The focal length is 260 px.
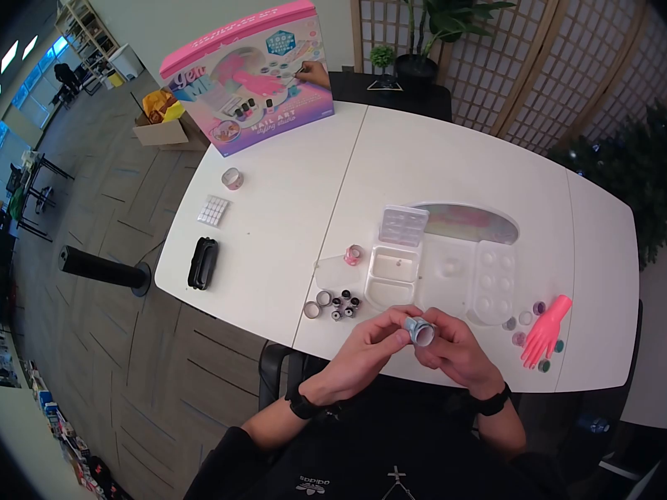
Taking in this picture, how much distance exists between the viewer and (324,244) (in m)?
0.506

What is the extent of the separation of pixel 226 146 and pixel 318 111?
0.245m

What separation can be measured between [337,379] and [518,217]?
459 mm

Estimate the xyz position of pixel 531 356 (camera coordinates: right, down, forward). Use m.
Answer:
(0.412, 0.228, 0.382)

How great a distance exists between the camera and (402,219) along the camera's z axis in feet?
1.292

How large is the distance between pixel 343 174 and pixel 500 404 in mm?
533

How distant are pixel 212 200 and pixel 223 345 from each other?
3.333 feet

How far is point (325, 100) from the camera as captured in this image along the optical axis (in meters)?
0.538

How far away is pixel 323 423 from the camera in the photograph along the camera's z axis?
332 millimetres

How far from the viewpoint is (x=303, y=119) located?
57.6 centimetres

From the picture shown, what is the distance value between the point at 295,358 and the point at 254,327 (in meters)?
0.253

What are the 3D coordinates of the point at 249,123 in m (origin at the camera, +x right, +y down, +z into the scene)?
(-0.199, -0.296, 0.527)

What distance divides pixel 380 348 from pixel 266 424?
0.229 m

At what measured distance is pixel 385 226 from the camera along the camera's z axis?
0.422 metres

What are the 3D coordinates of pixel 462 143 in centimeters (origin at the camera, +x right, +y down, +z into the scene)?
(31.1, -25.7, 52.5)

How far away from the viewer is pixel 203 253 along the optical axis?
1.739 ft

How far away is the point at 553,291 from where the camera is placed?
16.24 inches

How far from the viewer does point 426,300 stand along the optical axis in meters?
0.428
